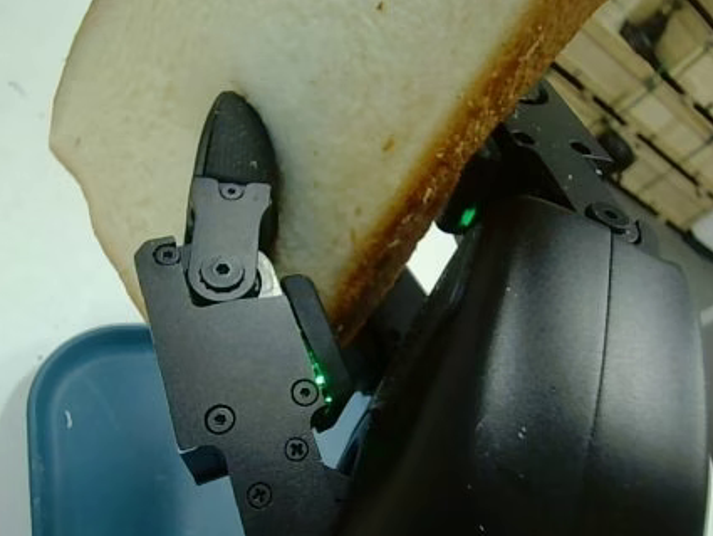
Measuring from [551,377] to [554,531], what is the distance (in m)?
0.018

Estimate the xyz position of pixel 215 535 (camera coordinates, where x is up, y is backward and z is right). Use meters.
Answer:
(-0.099, -0.179, -0.053)

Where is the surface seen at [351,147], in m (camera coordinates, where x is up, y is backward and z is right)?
(0.022, -0.096, -0.001)

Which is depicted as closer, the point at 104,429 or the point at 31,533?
the point at 31,533

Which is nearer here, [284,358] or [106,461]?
[284,358]

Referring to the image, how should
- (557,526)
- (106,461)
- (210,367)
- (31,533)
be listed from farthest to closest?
(106,461), (31,533), (210,367), (557,526)

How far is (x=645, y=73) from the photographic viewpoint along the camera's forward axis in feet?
11.357

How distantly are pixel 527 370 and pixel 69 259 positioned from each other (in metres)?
0.211

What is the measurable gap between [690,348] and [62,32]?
338 mm

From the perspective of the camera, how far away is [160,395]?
199 millimetres

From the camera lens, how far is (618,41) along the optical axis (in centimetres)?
350.3

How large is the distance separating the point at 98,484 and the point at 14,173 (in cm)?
14.3

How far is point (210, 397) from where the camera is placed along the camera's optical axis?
71 millimetres

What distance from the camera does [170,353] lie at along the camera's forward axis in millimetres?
74

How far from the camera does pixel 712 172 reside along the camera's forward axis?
404.3cm

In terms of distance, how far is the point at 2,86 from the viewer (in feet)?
0.807

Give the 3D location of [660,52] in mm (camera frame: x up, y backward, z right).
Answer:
(1511, -3730, 2149)

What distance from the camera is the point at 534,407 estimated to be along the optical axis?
0.192 feet

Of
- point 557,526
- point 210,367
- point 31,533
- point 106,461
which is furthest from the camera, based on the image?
point 106,461

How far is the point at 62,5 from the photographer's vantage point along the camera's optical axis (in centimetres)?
30.6

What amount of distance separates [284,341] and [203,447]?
0.019 m

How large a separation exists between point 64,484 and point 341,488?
142 mm
